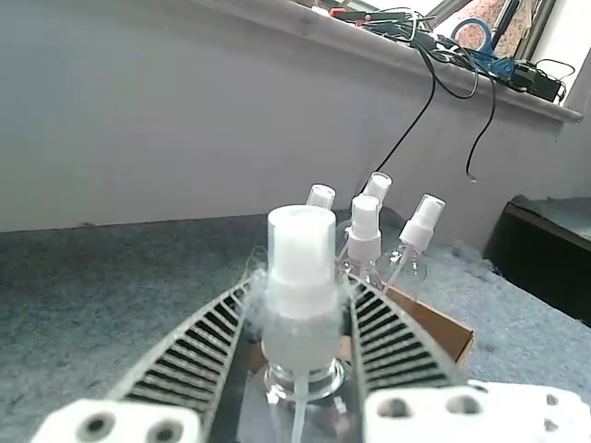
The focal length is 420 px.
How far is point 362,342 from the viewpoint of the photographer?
93mm

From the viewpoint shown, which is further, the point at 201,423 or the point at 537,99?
the point at 537,99

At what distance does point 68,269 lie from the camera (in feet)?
1.224

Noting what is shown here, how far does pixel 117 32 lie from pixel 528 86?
807 mm

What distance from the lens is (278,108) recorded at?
52.1 cm

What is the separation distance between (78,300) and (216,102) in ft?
0.818

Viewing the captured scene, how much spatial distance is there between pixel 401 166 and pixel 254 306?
2.189 ft

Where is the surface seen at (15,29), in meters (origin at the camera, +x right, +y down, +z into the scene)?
(-0.222, -0.153, 0.328)

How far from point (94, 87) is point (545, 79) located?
0.954 metres

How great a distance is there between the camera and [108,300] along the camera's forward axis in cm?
35.0

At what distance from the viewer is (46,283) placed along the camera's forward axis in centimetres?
34.9

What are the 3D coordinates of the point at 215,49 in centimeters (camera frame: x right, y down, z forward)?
(-8.3, -17.9, 43.6)

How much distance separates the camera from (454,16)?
1255 mm

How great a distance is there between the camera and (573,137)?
118.0 cm

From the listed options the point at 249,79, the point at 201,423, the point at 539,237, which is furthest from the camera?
the point at 539,237

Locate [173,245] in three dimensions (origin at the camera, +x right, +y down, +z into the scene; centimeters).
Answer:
(-13.3, 2.6, 45.4)

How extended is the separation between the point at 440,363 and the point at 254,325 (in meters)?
0.048

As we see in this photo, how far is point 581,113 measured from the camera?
108.5 centimetres

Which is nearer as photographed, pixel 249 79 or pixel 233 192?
pixel 249 79

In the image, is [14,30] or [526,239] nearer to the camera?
[14,30]

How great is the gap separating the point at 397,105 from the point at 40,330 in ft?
1.837

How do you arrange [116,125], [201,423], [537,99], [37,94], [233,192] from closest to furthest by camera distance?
[201,423] < [37,94] < [116,125] < [233,192] < [537,99]

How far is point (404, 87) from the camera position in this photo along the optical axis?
25.45 inches
